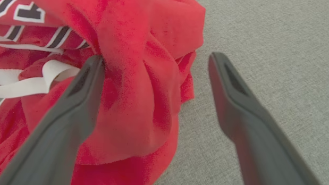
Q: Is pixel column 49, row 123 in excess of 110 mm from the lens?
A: No.
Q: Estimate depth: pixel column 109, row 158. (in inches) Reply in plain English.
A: Pixel column 109, row 158 sits 5.7 in from the camera.
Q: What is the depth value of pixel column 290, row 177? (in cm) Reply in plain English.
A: Pixel column 290, row 177 sits 6.9 cm from the camera.
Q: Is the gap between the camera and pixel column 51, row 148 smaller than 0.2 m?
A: Yes.
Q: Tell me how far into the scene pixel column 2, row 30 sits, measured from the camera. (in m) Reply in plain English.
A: Pixel column 2, row 30 lies at roughly 0.151 m from the camera.
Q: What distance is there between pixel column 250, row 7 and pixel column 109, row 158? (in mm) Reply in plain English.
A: The straight-line distance between pixel column 250, row 7 and pixel column 109, row 158 is 292 mm.
